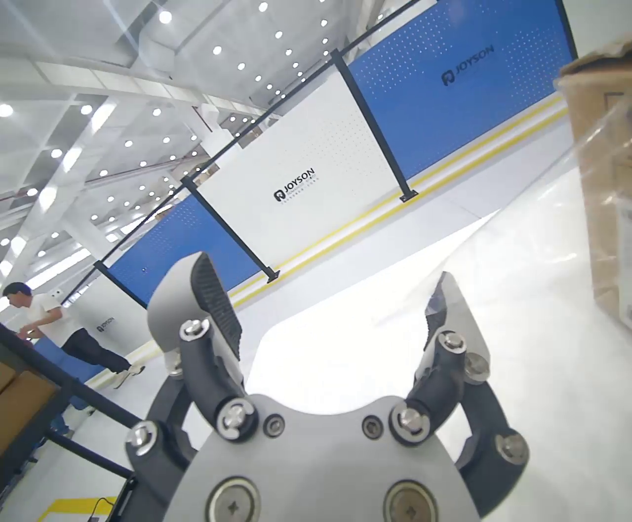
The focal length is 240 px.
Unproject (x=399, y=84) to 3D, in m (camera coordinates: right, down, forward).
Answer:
(0.554, -1.250, 1.617)

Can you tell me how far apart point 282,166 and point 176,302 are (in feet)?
6.53

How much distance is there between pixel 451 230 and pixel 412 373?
132.4cm

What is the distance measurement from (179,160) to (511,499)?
5721 mm

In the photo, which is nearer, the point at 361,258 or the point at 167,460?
the point at 167,460

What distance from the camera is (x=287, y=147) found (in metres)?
1.83

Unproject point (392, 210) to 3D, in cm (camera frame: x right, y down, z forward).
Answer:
(58.0, -41.4, 191.3)

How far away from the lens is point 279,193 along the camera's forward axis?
2003 mm

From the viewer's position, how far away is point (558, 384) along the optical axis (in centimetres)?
14.0

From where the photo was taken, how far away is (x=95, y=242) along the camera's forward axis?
12.234 feet

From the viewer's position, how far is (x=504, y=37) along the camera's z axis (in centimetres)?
141.1

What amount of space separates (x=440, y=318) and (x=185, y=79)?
5.21 m

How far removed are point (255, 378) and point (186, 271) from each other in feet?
0.97

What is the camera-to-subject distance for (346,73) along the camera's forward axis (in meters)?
1.61

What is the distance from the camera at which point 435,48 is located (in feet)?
4.88

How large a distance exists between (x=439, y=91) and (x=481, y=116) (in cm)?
37.8

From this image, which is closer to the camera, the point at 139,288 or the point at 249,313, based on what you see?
the point at 249,313

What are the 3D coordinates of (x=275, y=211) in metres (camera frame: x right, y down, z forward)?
(-0.394, -0.440, 2.070)

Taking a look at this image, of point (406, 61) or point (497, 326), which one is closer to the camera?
point (497, 326)

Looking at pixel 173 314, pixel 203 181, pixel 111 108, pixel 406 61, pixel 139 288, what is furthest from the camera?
pixel 111 108

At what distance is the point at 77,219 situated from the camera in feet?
11.98

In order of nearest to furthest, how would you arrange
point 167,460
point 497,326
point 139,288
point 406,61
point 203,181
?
point 167,460, point 497,326, point 406,61, point 203,181, point 139,288

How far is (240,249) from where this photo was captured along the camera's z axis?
221.3 cm
